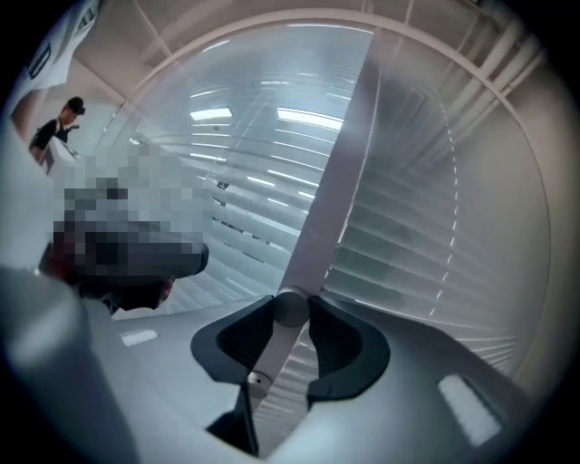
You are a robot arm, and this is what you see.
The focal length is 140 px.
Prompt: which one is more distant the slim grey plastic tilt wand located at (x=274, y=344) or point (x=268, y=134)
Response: point (x=268, y=134)

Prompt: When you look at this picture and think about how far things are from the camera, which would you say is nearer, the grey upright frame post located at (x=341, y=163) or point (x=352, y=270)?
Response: grey upright frame post located at (x=341, y=163)

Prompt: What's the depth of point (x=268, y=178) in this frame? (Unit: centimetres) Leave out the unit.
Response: 19.2

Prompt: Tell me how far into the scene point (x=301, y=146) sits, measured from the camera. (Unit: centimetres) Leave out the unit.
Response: 19.1

